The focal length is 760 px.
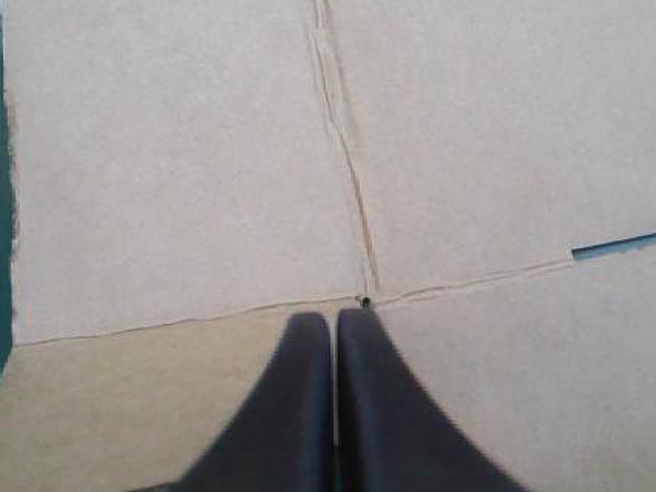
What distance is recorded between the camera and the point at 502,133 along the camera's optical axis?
241 millimetres

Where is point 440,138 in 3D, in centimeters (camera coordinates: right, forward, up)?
(3.6, 24.1, 3.4)

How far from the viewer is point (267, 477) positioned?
0.076 metres

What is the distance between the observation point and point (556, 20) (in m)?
0.249

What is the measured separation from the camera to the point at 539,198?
235 mm

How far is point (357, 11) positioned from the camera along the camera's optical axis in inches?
9.94

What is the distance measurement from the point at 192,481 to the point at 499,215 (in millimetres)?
174

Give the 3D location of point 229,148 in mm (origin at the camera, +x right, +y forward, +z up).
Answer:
(-31, 239, 31)

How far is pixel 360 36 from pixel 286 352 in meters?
0.170

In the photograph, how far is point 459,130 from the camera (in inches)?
9.51

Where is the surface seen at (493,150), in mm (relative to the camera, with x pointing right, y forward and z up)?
(52, 240, 30)

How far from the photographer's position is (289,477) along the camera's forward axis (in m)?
0.076

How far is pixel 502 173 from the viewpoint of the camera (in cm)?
23.8

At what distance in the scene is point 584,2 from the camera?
250 millimetres
